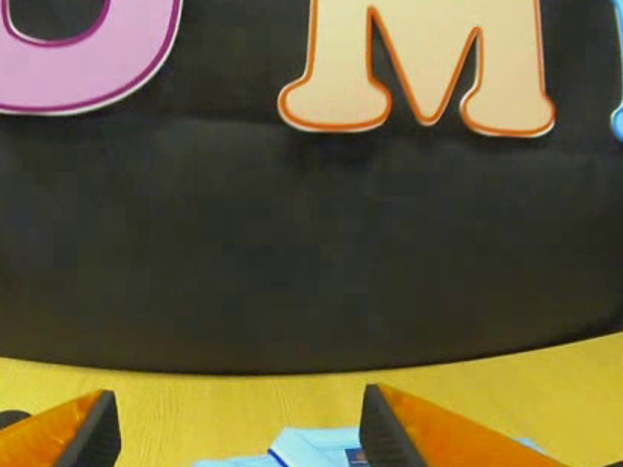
From pixel (x=416, y=253), how far is pixel (x=461, y=179)? (Unit: mm) -> about 98 mm
Is the gap between the camera and pixel (x=416, y=253) smaller than 200 mm? -> nope
Is pixel (x=253, y=191) more in the foreground than pixel (x=525, y=339)? -> yep
Tell me the distance from the viewpoint to pixel (x=579, y=21). (Unit: mm) -> about 467 mm
dist pixel (x=558, y=132) to pixel (x=525, y=339)? (Unit: mm) -> about 302 mm
How far into the scene is pixel (x=558, y=132), counting from the camera? (Unit: mm) -> about 492 mm
